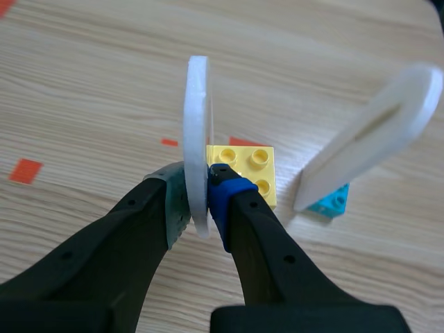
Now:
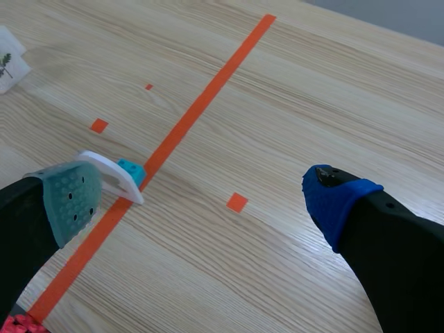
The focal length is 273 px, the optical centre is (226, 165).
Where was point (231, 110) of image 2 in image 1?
[6, 54]
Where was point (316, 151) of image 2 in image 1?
[131, 84]
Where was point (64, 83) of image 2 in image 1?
out of view
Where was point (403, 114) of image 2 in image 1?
[232, 26]
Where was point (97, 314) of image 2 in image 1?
out of view
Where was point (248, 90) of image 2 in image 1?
[30, 25]
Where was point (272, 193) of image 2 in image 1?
[77, 148]
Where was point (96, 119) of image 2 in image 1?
out of view
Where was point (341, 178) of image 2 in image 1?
on the gripper
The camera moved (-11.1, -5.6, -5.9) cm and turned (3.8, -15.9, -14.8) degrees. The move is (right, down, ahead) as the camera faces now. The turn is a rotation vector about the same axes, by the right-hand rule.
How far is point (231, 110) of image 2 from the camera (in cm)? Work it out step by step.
Same point in image 1: (6, 54)
Lens distortion: too large to triangulate
Depth by eye ≈ 37.6 cm
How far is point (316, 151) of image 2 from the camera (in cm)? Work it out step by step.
Same point in image 1: (131, 84)
Lens distortion: small
Without the rotation = (131, 84) rotated by (-3.8, 15.9, 14.8) degrees = (230, 96)
Disparity in x = 230 - 316 = -86 px
Pixels from centre = 230 - 226 = 4 px
Depth = (focal length · move right - pixels from centre · move ahead) / disparity = (273 · (-11.1) - 4 · (-5.9)) / (-86) = (-3030.3 - (-23.6)) / (-86) = -3006.7 / (-86) = 35.0 cm
